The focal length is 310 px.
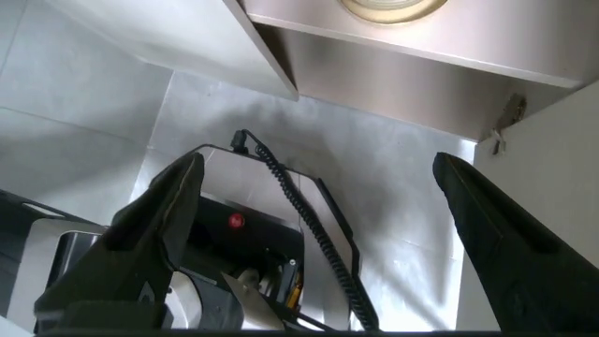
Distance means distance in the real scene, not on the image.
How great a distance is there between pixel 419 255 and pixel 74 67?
34.12 inches

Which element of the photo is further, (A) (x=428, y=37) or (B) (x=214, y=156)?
(B) (x=214, y=156)

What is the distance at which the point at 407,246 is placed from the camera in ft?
2.317

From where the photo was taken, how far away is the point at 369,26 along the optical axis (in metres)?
0.362

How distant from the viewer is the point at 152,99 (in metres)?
0.871

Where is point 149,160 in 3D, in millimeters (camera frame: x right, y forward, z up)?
(-433, 897, 29)

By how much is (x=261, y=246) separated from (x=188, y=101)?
53.6cm

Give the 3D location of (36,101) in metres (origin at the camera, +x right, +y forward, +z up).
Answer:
(-0.527, 0.615, 0.140)

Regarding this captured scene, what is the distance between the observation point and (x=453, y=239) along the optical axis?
2.257ft

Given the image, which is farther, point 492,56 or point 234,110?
point 234,110

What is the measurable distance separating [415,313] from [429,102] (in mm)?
463

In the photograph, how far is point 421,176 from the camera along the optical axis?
71.5 cm

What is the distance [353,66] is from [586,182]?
0.483 m

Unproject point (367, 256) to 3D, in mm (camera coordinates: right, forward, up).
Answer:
(167, 728, -203)

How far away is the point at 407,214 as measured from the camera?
2.342ft

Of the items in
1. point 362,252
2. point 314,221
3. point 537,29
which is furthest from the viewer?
point 362,252

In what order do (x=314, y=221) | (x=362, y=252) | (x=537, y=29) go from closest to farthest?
(x=537, y=29) → (x=314, y=221) → (x=362, y=252)

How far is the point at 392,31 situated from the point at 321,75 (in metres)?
0.325

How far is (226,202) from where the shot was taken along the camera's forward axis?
0.572 meters

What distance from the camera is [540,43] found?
316 mm

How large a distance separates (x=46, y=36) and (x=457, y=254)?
957 millimetres

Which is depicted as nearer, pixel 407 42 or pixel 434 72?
pixel 407 42

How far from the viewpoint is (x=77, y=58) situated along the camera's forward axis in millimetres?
654
